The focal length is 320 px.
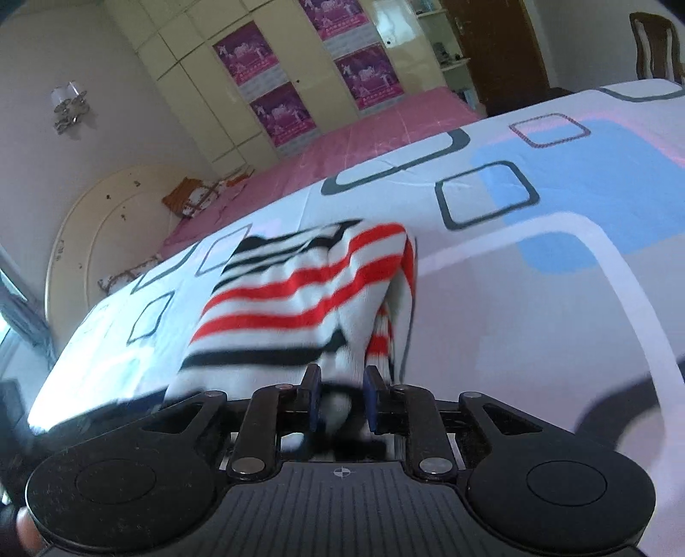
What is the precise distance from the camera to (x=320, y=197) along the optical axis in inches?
19.27

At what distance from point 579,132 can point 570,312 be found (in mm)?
309

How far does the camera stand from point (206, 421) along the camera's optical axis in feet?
0.233

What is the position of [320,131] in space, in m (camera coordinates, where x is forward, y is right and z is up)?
(2.271, -0.183, 1.285)

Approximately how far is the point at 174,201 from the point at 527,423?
7.251 ft

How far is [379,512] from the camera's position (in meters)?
0.045

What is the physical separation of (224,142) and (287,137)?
54.2 cm

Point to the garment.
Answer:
[300, 300]

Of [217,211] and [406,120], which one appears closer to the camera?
[406,120]

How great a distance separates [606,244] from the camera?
19.1cm

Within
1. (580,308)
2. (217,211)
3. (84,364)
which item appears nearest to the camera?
(580,308)

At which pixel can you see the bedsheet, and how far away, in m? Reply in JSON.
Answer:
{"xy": [557, 279], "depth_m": 0.200}

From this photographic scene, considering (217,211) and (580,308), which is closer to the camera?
(580,308)

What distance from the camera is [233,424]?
0.274 ft

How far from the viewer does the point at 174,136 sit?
2024 millimetres

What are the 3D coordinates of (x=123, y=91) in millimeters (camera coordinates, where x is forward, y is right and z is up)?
(1541, -1601, 1477)

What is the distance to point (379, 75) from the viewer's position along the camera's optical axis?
1.952 meters

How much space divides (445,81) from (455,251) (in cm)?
241.7

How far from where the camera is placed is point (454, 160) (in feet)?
1.270
